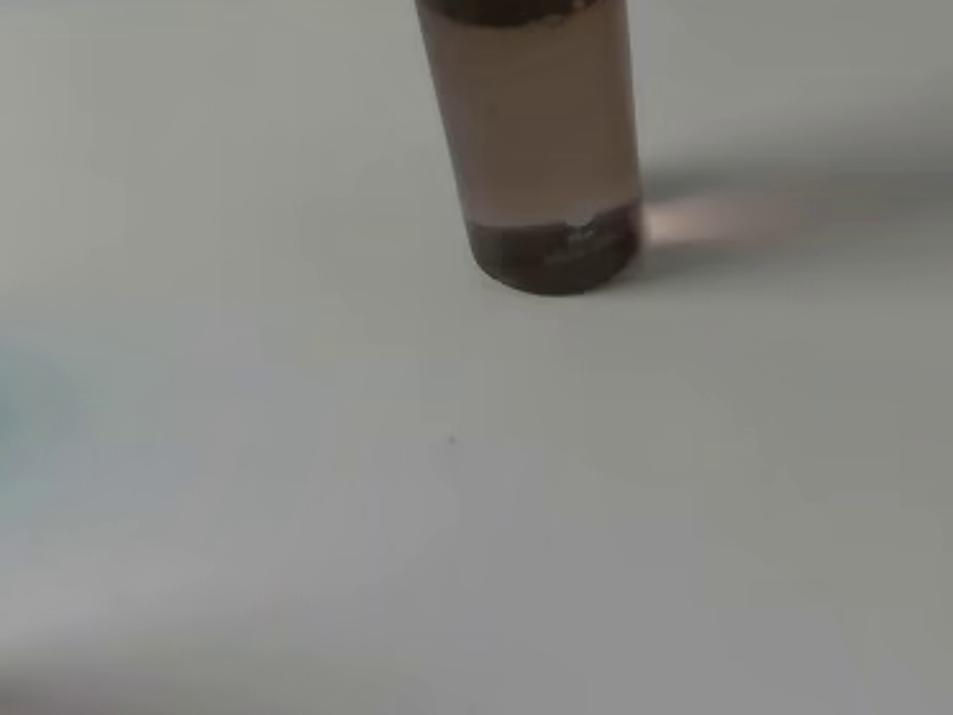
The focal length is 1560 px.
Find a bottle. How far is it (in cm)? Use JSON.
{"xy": [518, 73], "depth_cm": 47.8}
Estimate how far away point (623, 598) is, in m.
0.449
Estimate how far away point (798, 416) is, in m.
0.496
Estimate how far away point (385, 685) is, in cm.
43.2
